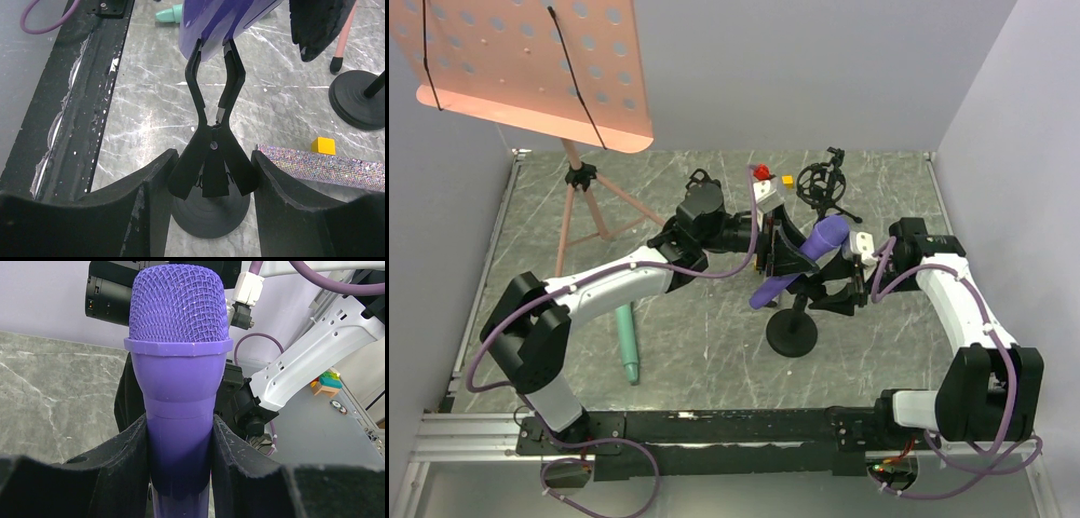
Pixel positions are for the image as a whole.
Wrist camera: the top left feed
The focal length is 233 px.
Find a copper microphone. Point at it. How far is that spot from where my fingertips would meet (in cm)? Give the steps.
Where the fingertips would meet: pixel (214, 156), depth ≈ 14.9 cm
Copper microphone: pixel (340, 168), depth ≈ 30.3 cm
Ahead = object depth - fingertip depth = 30.3 - 14.9 = 15.4 cm
Right of the fingertips ≈ 16.0 cm
Down from the fingertips ≈ 3.6 cm
Distance = √(ahead² + right² + down²) = √(15.4² + 16.0² + 3.6²) = 22.5 cm
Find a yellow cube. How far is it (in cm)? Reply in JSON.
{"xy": [323, 146], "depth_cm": 33.2}
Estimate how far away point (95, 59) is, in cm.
40.6
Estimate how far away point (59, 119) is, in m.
0.35
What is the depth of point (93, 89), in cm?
38.0
